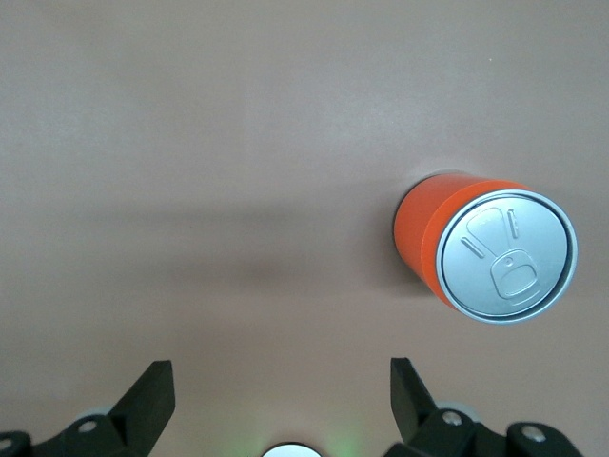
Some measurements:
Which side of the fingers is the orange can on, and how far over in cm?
From here, 23.0 centimeters right.

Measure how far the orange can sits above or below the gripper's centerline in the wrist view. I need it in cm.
Move 1.1 centimeters up.

